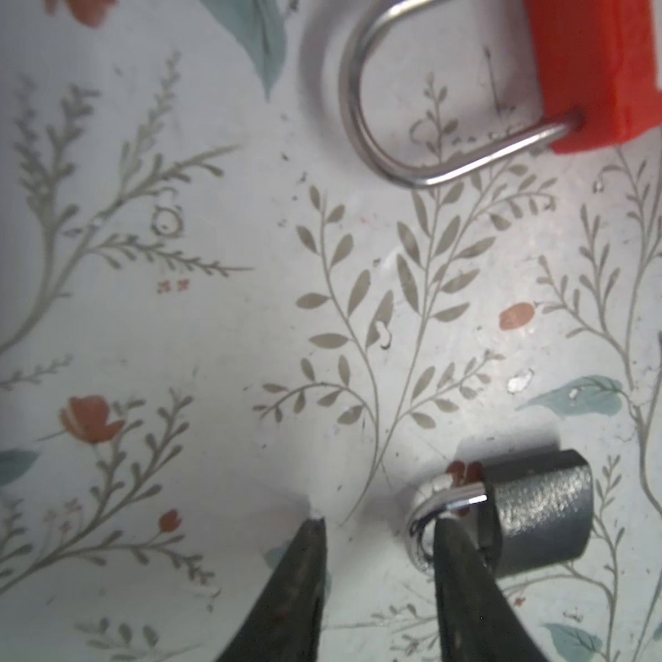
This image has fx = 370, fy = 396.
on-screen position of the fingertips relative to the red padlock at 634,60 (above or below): below
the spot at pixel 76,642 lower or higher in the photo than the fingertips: lower
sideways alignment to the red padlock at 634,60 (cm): 4 to the right
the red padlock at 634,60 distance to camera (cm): 6
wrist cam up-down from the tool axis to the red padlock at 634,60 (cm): 10 up
